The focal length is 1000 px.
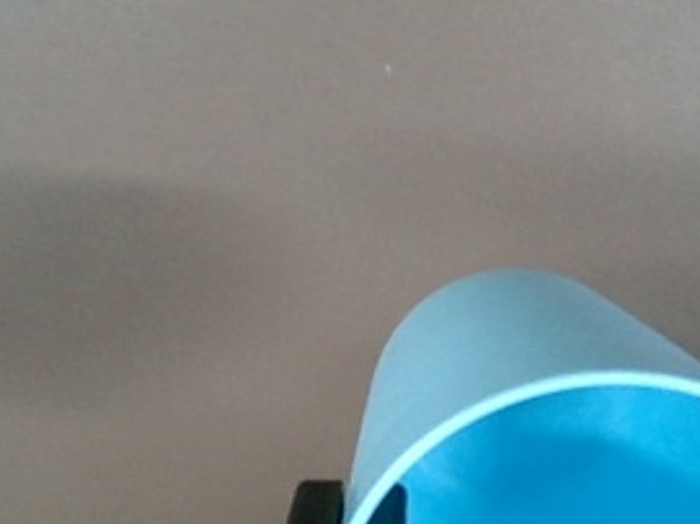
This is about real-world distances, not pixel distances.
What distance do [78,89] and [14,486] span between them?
0.489ft

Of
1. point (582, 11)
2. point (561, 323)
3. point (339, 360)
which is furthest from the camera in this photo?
point (339, 360)

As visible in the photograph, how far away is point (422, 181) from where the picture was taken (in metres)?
0.361

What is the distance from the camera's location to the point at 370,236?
365 millimetres

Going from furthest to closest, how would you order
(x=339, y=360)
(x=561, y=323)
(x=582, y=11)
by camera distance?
(x=339, y=360)
(x=582, y=11)
(x=561, y=323)

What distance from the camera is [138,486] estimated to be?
38.3 centimetres

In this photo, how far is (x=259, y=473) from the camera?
1.261 ft

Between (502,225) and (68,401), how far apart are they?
0.171 metres

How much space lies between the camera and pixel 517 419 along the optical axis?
0.805 feet

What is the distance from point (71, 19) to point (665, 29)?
209 mm

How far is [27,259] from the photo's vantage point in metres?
0.362

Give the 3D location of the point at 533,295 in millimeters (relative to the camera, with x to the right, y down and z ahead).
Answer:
(39, 7, 214)

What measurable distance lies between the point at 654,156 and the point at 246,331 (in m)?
0.163

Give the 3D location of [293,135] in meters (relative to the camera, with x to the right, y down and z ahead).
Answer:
(-0.020, -0.045, 0.356)

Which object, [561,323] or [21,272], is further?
[21,272]

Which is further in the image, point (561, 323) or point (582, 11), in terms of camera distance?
point (582, 11)

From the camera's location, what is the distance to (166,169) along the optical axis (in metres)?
0.357

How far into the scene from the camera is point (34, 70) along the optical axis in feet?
1.139

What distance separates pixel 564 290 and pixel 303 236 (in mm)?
155

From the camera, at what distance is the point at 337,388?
378 mm

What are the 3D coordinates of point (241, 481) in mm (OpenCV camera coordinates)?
(-40, 82, 385)

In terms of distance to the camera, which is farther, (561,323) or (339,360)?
(339,360)

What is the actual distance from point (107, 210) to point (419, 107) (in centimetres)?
11.7
